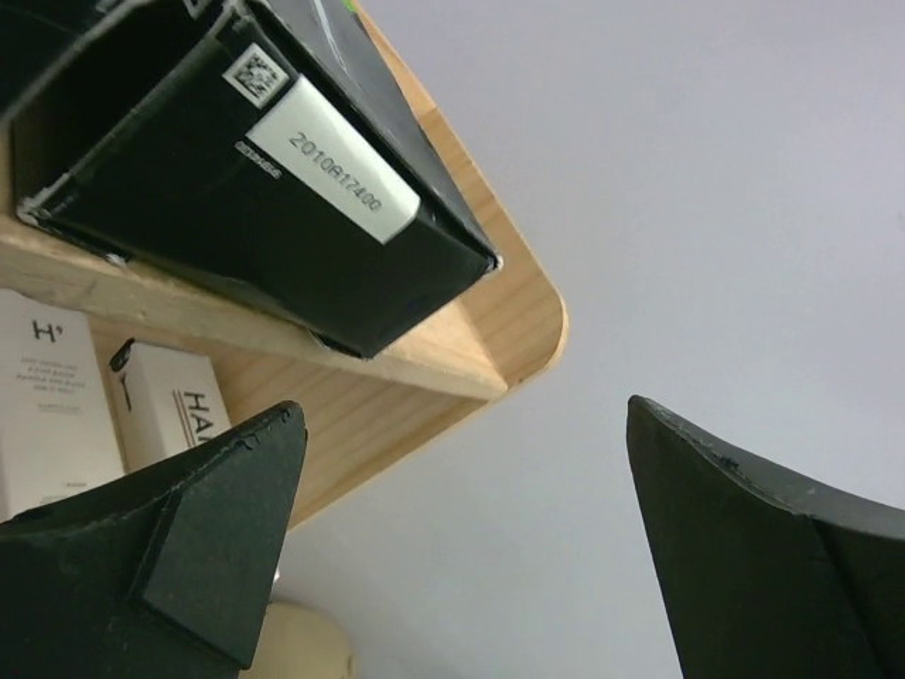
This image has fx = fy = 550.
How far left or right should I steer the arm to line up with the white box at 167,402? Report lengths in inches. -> 7.3 in left
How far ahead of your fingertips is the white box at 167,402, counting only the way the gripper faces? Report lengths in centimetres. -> 10.8 cm
